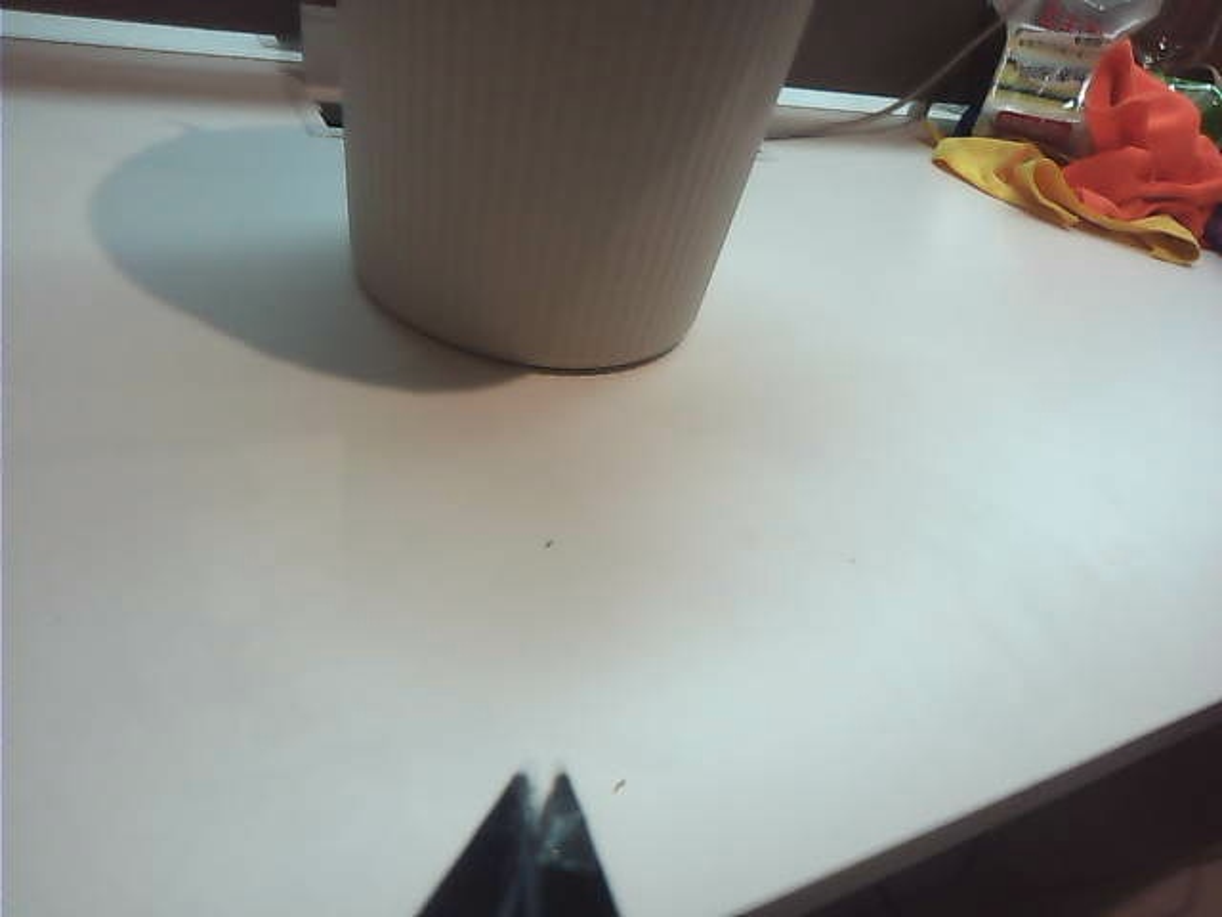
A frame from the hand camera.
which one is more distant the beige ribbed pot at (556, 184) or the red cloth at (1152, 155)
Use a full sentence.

Of the pair the beige ribbed pot at (556, 184) and the red cloth at (1152, 155), the one farther out is the red cloth.

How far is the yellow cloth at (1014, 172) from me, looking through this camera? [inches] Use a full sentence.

The depth of the yellow cloth at (1014, 172) is 33.0 inches.

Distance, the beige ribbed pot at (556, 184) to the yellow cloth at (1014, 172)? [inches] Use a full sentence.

The distance from the beige ribbed pot at (556, 184) to the yellow cloth at (1014, 172) is 25.5 inches.

